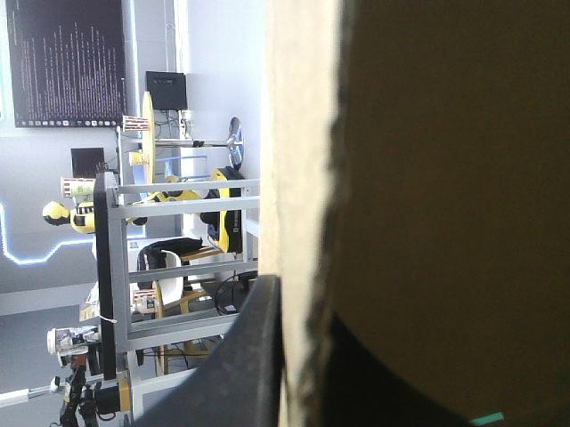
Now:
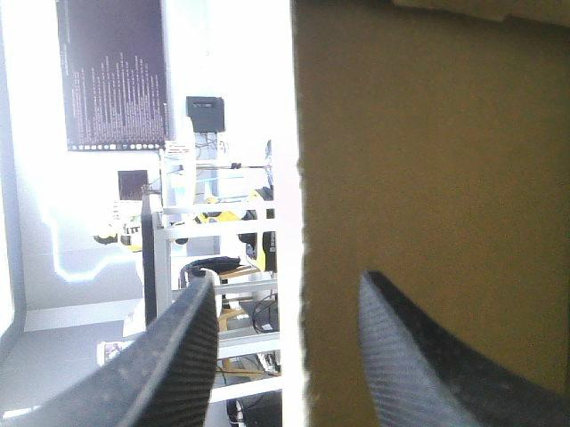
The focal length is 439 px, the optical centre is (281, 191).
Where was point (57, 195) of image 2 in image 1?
[5, 173]
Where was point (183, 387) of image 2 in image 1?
on the gripper
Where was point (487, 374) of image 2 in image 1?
on the gripper
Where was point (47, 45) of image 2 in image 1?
out of view
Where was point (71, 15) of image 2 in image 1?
out of view
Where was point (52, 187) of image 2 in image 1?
out of view
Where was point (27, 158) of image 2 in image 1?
out of view
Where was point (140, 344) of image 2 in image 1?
on the gripper
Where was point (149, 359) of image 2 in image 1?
on the gripper
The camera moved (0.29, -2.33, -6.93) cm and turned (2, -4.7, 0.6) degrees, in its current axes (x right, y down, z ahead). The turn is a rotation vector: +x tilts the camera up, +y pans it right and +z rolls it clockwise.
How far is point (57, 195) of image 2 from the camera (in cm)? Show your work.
Match in image 1: (5, 173)
Lens distortion: small
With the camera's turn undone = (5, 173) rotated by (-2, 4.7, -0.6) degrees = (53, 191)
Disparity in x = 53 - 57 = -4 px, too small to triangulate
Estimated depth ~ 406.2 cm
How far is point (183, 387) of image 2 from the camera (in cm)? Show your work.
Match in image 1: it moves with the camera, so can't triangulate
Estimated depth ~ 8.6 cm
